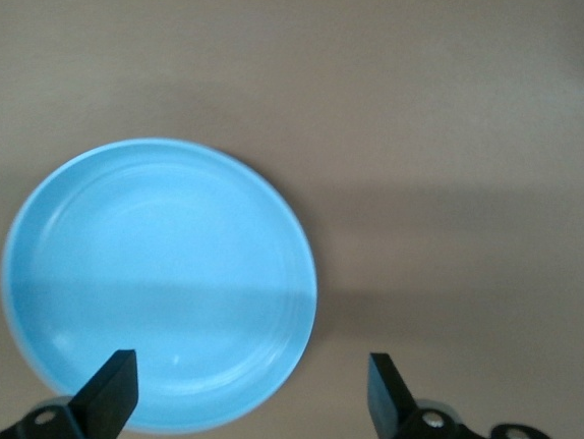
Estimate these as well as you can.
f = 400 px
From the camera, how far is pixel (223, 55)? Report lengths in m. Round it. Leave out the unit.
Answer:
0.24
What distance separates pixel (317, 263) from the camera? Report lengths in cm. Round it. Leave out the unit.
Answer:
27
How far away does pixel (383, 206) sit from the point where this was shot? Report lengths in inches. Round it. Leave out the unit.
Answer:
10
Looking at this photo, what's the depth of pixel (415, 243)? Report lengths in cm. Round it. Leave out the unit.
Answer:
27
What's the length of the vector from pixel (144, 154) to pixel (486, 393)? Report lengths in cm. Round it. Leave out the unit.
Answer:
29
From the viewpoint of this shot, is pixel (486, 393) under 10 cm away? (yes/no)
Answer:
No.
